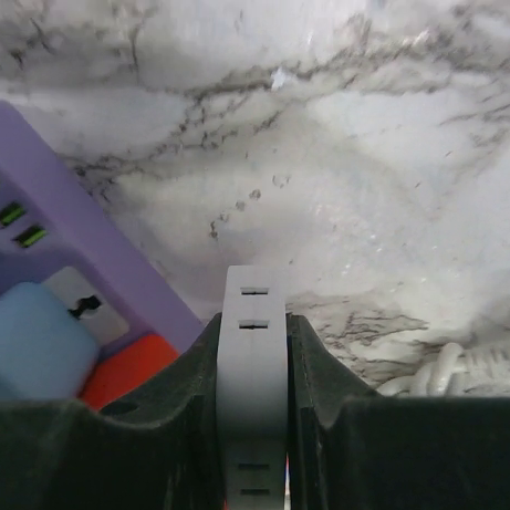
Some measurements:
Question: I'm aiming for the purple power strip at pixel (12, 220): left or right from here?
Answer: left

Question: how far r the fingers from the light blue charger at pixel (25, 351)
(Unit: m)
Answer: 0.077 m

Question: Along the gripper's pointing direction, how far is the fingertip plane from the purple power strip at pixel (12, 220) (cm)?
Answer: 2.5 cm

